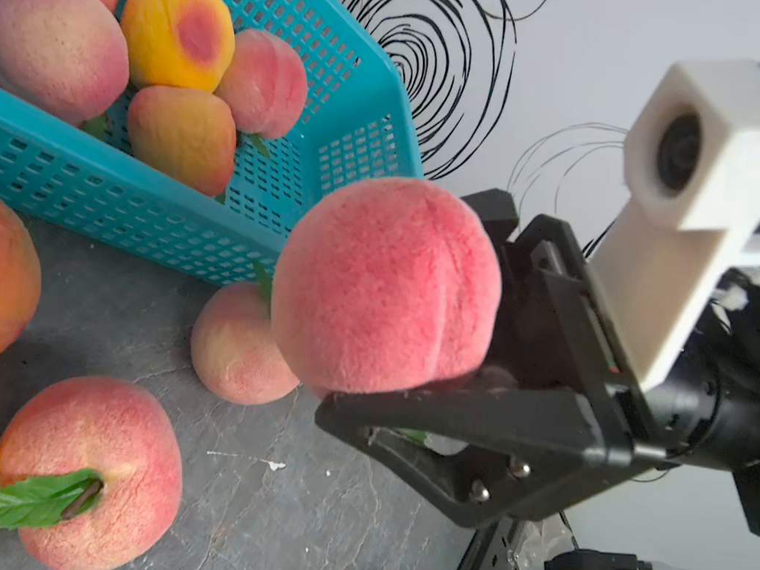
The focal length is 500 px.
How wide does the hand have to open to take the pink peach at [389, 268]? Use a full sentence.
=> The pink peach at [389, 268] has a width of 6.6 centimetres.
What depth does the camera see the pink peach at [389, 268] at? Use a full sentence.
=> Looking through the camera, the pink peach at [389, 268] is about 13.5 centimetres away.
